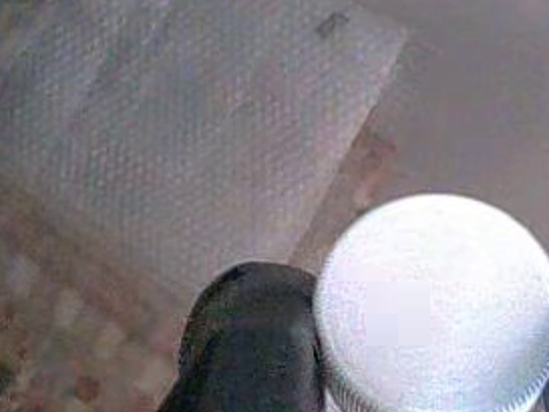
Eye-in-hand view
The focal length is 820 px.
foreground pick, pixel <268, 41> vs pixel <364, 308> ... pixel <364, 308>
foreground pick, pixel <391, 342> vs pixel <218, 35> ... pixel <391, 342>
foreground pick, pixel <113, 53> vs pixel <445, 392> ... pixel <445, 392>
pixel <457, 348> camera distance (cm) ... 8.5
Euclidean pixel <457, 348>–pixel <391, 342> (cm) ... 0.7
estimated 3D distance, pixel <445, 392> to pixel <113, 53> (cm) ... 71.6
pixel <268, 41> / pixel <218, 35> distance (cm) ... 4.7
